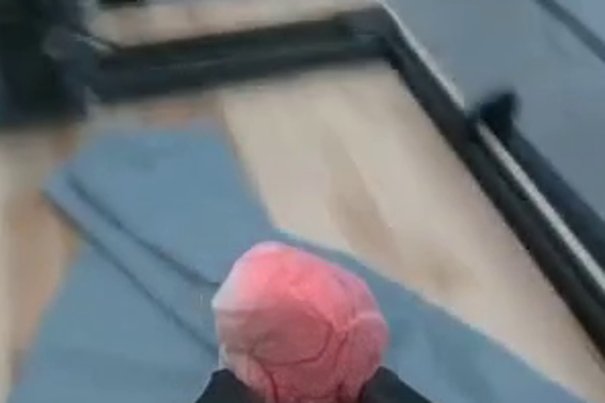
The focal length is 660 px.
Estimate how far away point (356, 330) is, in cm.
10.0
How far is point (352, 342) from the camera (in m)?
0.099
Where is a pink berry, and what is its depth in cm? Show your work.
Location: (295, 340)
Edge pixels: (214, 302), (364, 385)
Apparent size = √((364 - 214)² + (385 - 302)²) = 171 px
True size ≈ 2.6 cm
Distance from the camera = focal length · true size / apparent size = 660 · 2.6 / 171 = 10.0 cm
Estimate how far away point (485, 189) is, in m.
0.573
